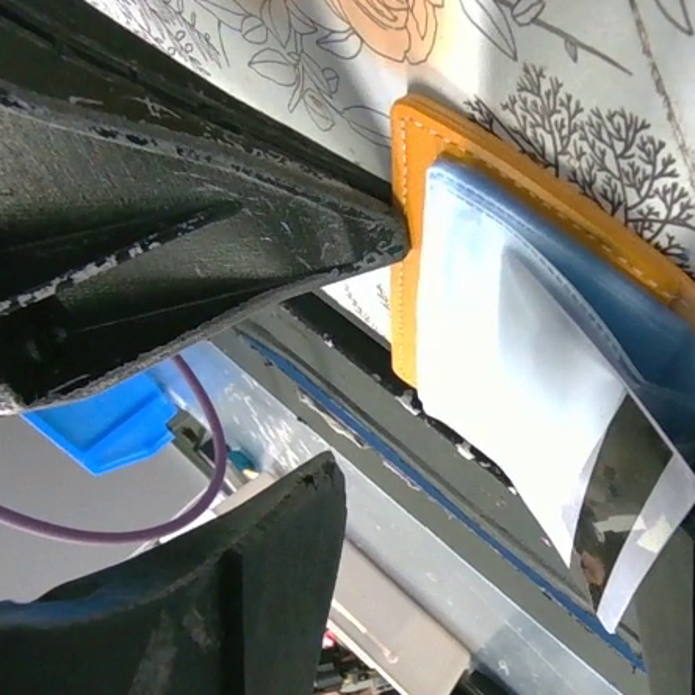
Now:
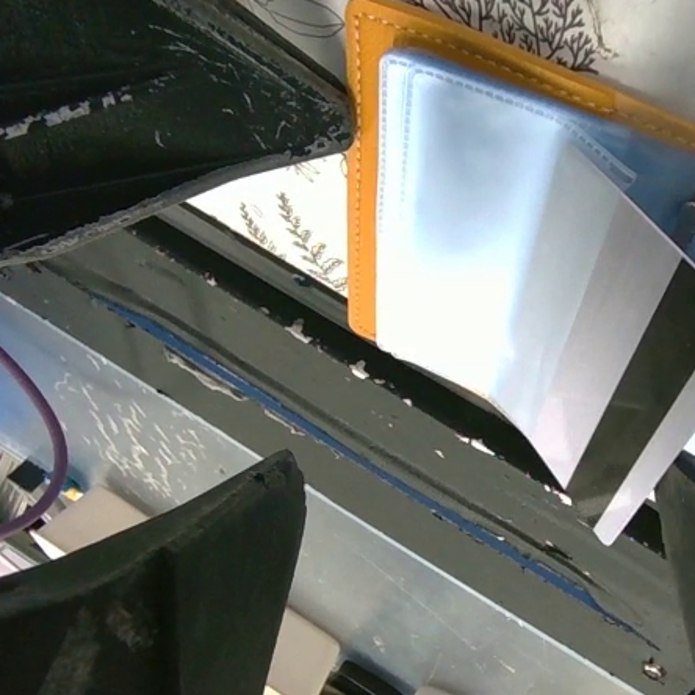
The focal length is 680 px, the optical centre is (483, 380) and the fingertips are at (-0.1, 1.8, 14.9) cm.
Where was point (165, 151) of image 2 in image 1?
[208, 280]
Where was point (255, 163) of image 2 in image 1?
[302, 283]
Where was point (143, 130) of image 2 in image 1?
[182, 265]
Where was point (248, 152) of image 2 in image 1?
[293, 274]
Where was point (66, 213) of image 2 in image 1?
[112, 349]
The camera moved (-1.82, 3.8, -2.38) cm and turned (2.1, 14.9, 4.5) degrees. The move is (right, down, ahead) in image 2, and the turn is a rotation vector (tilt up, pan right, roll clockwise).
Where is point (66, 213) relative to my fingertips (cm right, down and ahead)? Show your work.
Same point in image 1: (112, 349)
Lens distortion: small
Without the rotation = (112, 349) rotated by (-2.1, -14.9, -4.5) degrees = (-163, 413)
Disparity in x = -163 - 66 = -229 px
Pixels from centre = -163 - 483 = -646 px
Depth = (focal length × move right - pixels from centre × move ahead) / disparity = (680 × (-1.82) - (-646) × (-2.38)) / (-229) = (-1237.6 - 1537.48) / (-229) = -2775.08 / (-229) = 12.1 cm
Right of the camera = (x - centre x) × depth / focal length = (66 - 483) × 12.1 / 680 = -7.4 cm
Down from the camera = (y - centre y) × depth / focal length = (213 - 380) × 12.1 / 680 = -3.0 cm
From the fingertips = (right, down, depth) - fingertips = (-7.4, -3.0, 12.1) - (-0.1, 1.8, 14.9) = (-7.3, -4.8, -2.8) cm
Between the fingers? no
